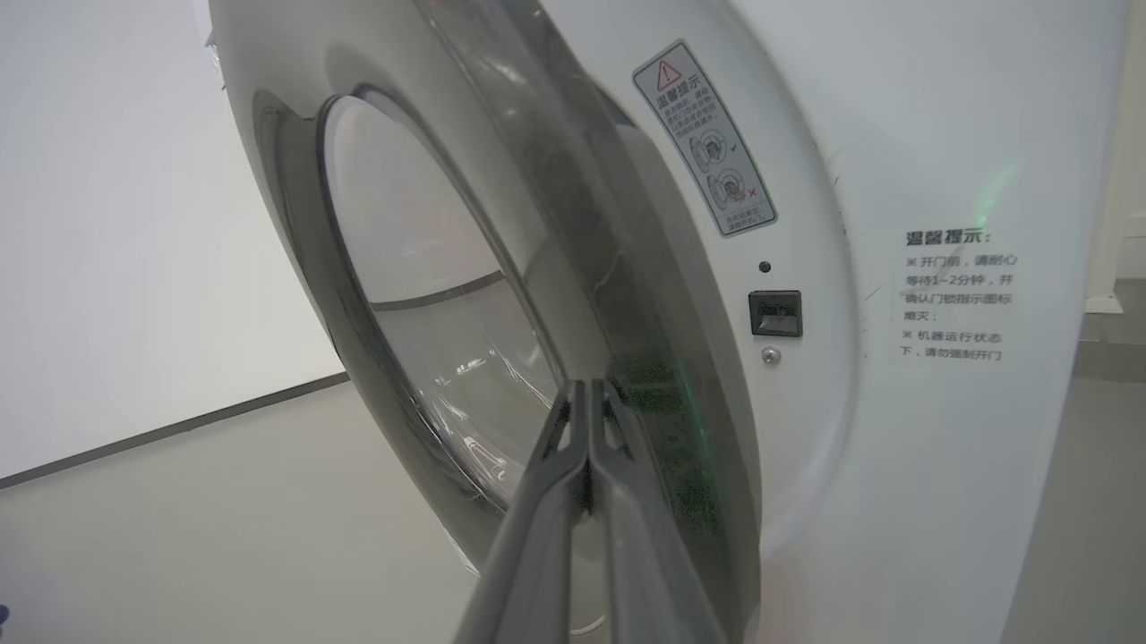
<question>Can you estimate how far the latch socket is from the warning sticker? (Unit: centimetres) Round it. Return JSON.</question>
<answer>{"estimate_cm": 8}</answer>
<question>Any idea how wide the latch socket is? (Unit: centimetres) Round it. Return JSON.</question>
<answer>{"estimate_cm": 2}</answer>
